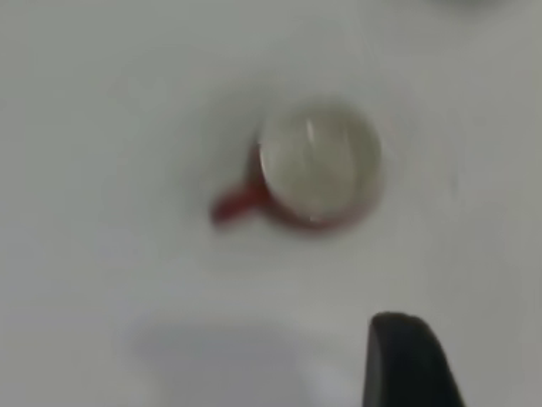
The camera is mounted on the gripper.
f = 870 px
what depth is point column 445, row 54 at

642mm

what depth is point column 482, row 289 at

612mm

what depth is point column 494, row 302 at

610mm

what depth is point column 473, row 396 at

599mm

what depth is point column 155, row 296 at

601mm

